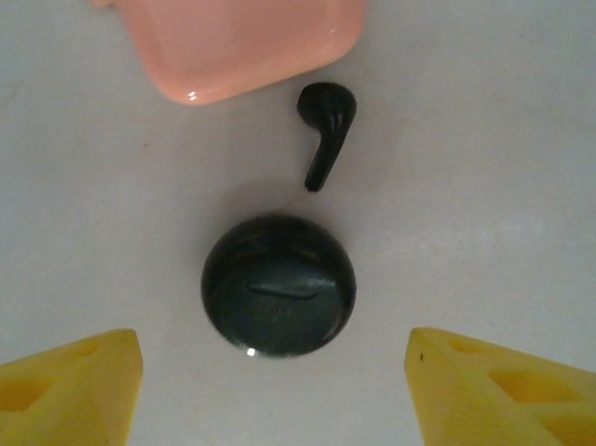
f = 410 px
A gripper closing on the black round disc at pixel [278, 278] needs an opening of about 0.05 m.
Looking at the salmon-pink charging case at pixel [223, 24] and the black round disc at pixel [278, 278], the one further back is the black round disc.
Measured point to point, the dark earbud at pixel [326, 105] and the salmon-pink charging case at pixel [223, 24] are 0.03 m apart.
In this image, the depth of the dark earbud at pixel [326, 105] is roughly 0.11 m.
